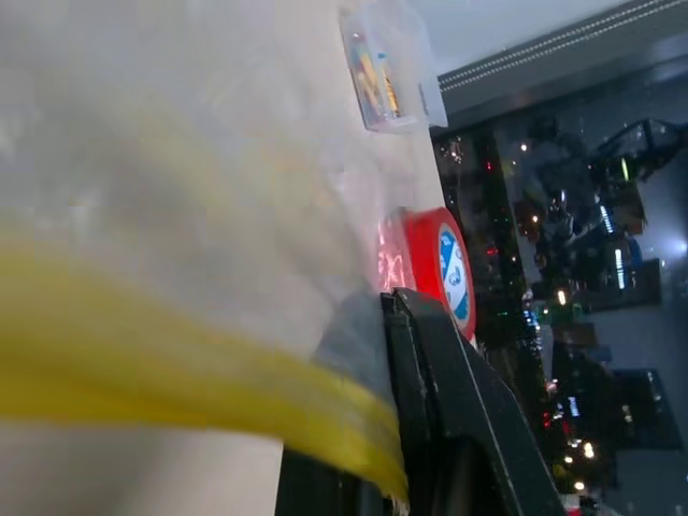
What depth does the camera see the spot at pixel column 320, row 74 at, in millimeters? 283mm, roughly.
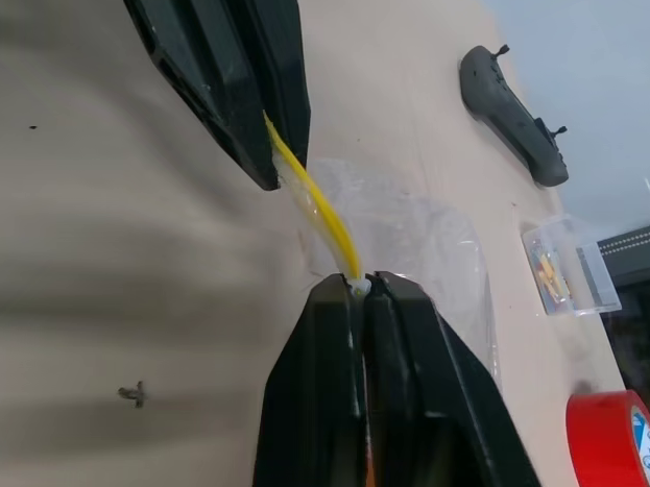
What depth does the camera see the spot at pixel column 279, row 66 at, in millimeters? 94mm, roughly.
